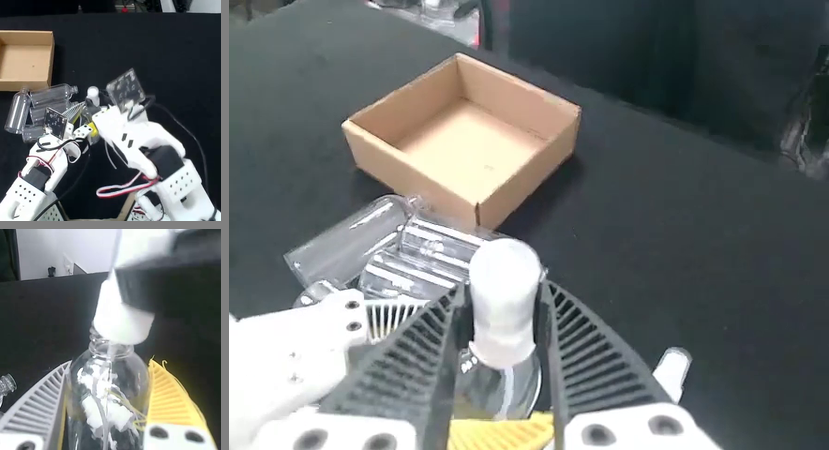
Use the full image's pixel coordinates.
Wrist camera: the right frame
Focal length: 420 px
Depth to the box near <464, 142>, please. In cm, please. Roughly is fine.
From the lens, the box near <464, 142> is about 42 cm away.
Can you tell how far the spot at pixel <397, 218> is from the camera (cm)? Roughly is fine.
The range from the camera to the spot at pixel <397, 218> is 35 cm.
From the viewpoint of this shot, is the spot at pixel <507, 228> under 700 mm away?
yes
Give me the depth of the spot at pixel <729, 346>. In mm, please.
The estimated depth of the spot at pixel <729, 346> from the camera is 304 mm.
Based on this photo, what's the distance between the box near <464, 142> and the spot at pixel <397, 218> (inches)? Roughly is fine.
The segment joining the box near <464, 142> and the spot at pixel <397, 218> has a length of 4 in.
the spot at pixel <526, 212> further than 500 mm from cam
no
